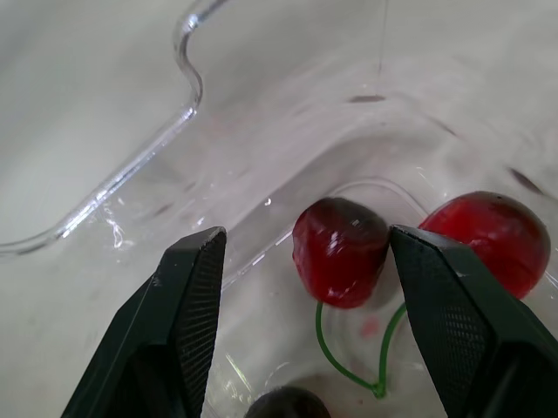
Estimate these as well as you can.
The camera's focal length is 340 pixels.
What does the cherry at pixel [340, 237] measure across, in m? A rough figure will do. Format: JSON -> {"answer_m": 0.03}
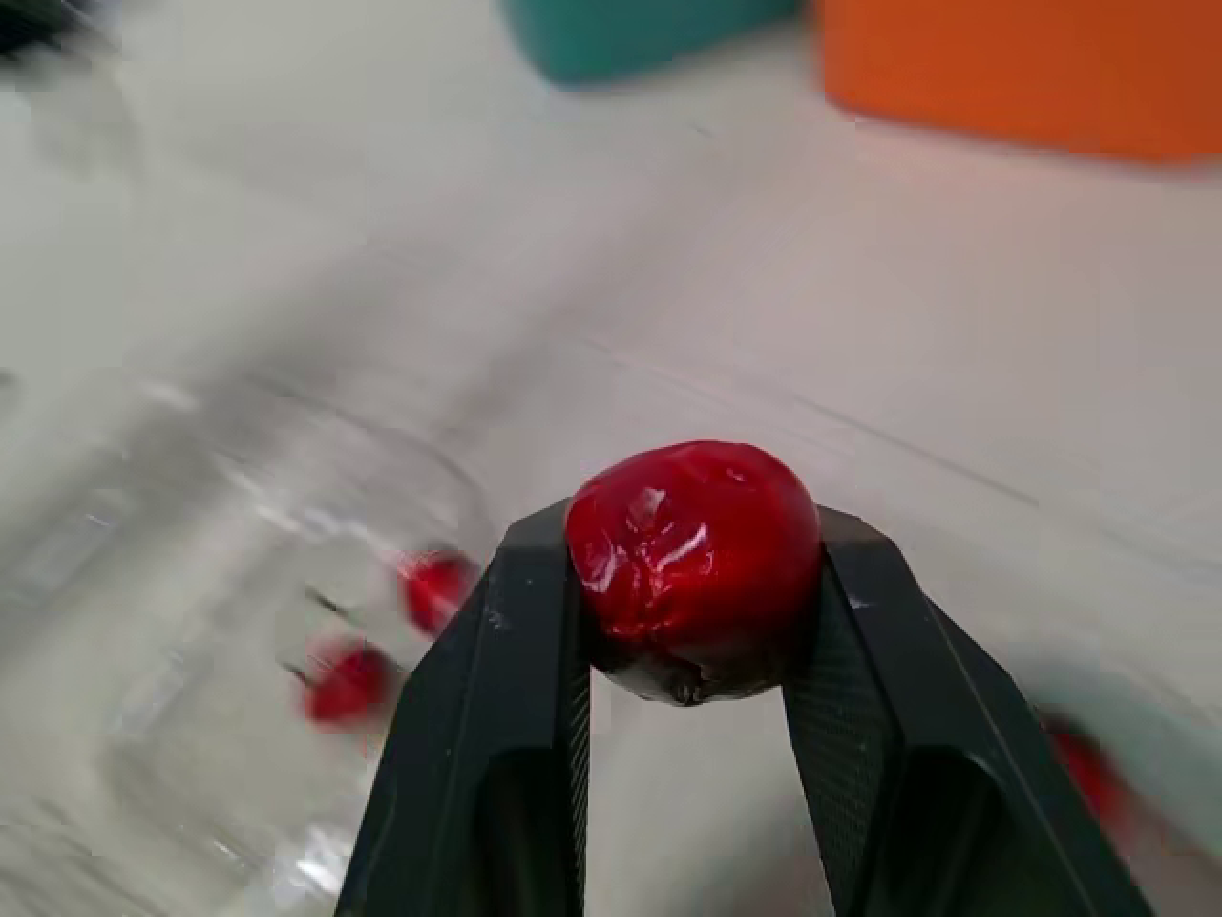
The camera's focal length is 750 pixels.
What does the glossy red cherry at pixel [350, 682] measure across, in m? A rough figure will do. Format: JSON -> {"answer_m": 0.03}
